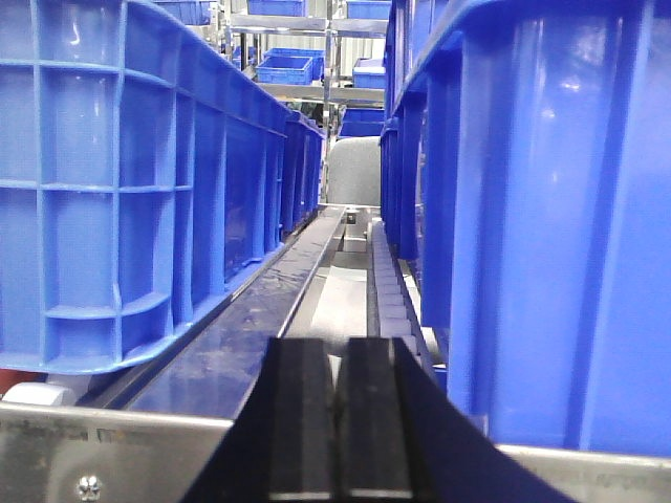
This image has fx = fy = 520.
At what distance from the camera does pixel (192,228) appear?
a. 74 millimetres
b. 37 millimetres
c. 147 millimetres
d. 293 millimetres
d
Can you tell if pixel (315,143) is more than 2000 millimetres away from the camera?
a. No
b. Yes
a
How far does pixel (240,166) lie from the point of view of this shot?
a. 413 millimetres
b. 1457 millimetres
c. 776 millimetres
a
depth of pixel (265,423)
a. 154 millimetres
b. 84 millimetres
b
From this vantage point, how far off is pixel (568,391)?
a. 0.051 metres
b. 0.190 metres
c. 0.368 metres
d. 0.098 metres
b
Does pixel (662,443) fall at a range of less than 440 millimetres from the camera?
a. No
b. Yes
b
